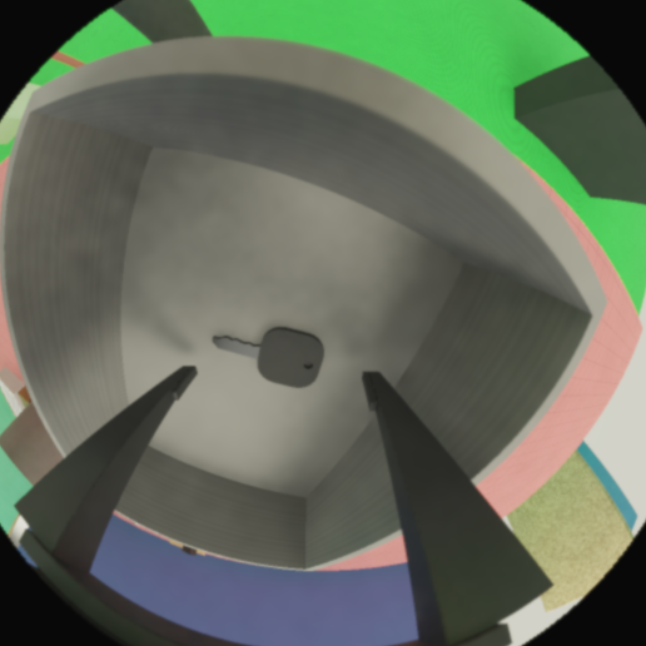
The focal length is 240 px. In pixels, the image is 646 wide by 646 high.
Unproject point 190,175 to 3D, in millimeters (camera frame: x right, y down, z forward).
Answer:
(-52, -58, 70)

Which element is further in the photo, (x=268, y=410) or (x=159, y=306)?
(x=268, y=410)

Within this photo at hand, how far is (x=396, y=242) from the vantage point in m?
0.084

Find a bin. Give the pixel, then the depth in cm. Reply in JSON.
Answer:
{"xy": [281, 264], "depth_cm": 8.6}

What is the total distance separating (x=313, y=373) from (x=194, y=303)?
60 millimetres

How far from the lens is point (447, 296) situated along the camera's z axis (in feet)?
0.303

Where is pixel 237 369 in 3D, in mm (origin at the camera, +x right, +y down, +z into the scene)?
(-40, 22, 103)

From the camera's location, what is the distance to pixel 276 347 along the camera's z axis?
0.096 metres

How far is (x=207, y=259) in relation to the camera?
0.274ft

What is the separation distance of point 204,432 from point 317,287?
111mm

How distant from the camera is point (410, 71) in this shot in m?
0.497

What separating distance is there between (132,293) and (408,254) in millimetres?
126

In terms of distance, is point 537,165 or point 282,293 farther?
point 537,165

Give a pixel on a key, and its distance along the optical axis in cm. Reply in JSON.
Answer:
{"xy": [281, 354], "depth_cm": 9.7}

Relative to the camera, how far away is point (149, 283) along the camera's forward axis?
85 mm

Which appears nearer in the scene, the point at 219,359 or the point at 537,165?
the point at 219,359

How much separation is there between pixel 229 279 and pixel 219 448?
0.361ft

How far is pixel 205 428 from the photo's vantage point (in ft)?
0.392

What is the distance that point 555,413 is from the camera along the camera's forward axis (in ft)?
0.479
